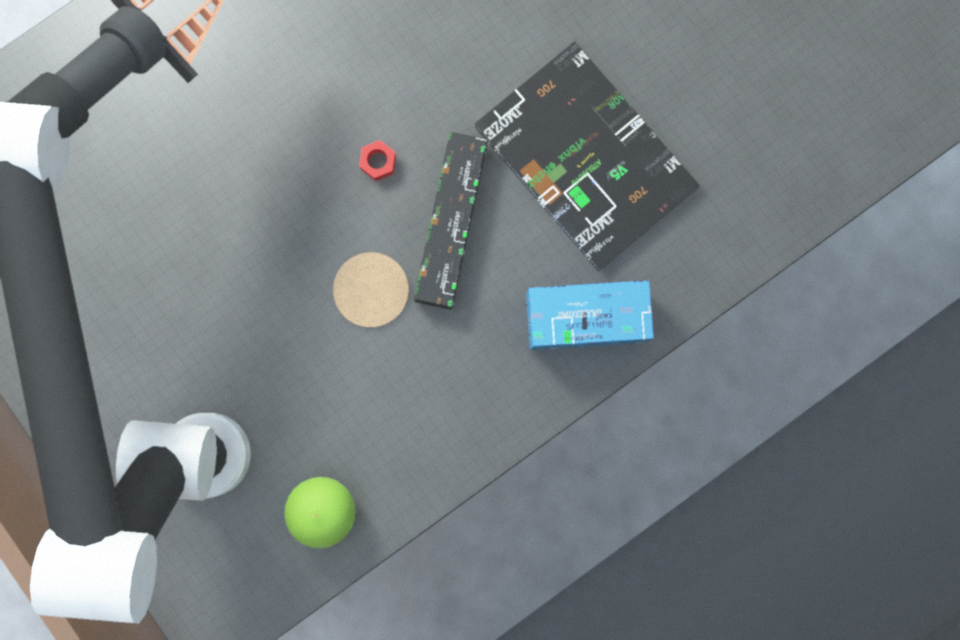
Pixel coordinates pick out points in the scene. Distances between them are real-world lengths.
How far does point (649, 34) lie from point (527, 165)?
0.22 m

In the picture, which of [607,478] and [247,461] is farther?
[607,478]

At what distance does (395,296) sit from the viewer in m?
1.30

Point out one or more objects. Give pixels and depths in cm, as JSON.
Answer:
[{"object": "nut", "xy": [369, 153], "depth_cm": 129.9}]

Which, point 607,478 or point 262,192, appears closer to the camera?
point 262,192

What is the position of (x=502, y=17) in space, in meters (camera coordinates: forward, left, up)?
(1.330, -0.027, 0.360)

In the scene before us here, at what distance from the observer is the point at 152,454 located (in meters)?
1.06

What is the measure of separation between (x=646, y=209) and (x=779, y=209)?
0.16m

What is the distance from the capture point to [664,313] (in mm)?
1300

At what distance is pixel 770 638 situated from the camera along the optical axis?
3.700 feet

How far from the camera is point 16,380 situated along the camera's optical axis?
1291 mm

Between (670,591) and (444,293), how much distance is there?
58.7 cm

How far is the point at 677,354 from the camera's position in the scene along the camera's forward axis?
83.59 inches

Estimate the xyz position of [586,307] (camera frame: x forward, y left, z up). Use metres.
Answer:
(1.230, -0.117, 0.014)

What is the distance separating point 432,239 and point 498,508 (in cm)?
94.2

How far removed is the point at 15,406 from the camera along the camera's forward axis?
1288 mm

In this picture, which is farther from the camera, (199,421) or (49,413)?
(199,421)

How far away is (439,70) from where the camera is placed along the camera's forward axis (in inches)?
52.14
